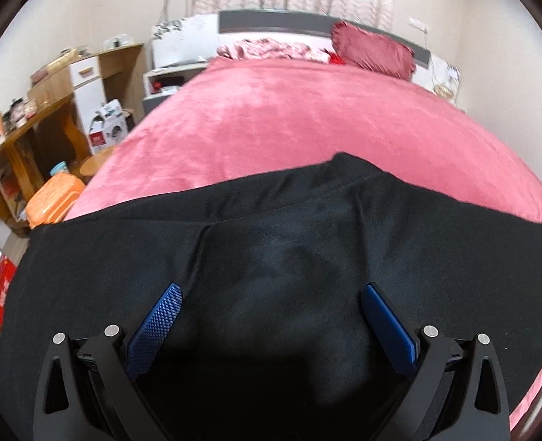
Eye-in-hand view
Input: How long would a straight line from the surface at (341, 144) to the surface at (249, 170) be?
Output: 0.120 meters
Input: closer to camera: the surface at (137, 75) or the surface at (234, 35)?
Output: the surface at (234, 35)
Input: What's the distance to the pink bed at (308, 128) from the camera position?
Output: 0.265 meters
